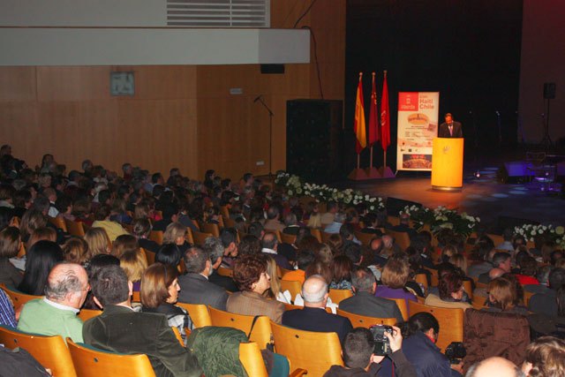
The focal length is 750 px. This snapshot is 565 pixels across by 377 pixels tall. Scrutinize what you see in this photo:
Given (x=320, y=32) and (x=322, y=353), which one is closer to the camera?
(x=322, y=353)

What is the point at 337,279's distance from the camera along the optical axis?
6.00 meters

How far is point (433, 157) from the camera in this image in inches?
574

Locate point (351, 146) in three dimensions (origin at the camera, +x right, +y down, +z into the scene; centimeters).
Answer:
(151, -92, 1634)

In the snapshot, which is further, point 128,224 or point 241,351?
point 128,224

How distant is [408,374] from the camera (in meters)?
3.56

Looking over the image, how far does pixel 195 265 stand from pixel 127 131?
10.6 m

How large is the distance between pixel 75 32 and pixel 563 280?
8.24 metres

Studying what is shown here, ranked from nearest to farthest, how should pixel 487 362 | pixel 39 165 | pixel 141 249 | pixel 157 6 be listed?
pixel 487 362 → pixel 141 249 → pixel 157 6 → pixel 39 165

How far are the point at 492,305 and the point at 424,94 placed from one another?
11.0 m

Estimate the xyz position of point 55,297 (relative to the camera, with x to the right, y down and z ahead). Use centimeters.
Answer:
(-119, 57, 392)

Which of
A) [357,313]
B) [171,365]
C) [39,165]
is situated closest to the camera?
[171,365]

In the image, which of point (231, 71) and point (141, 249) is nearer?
point (141, 249)

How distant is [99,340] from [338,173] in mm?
12676

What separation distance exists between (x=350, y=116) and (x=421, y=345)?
13.0 meters

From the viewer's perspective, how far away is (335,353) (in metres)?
4.04

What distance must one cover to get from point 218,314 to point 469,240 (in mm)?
5883

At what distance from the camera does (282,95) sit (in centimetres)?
1698

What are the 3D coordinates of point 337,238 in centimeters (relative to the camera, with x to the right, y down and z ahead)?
(55, 50, 747)

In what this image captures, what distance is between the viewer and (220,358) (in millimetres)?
3529

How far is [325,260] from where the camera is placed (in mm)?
6348

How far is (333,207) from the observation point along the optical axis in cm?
998

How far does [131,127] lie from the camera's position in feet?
50.2
